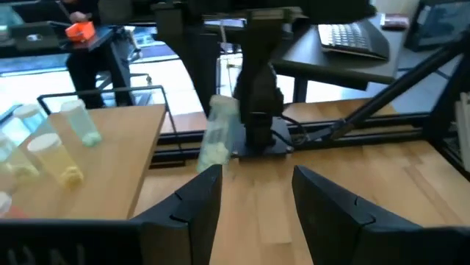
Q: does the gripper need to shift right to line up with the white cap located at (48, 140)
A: No
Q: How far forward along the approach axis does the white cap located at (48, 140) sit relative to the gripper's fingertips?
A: 12.5 cm from the fingertips.
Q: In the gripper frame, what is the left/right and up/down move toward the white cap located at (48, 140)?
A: You'd move 20.2 cm left and 3.2 cm down.
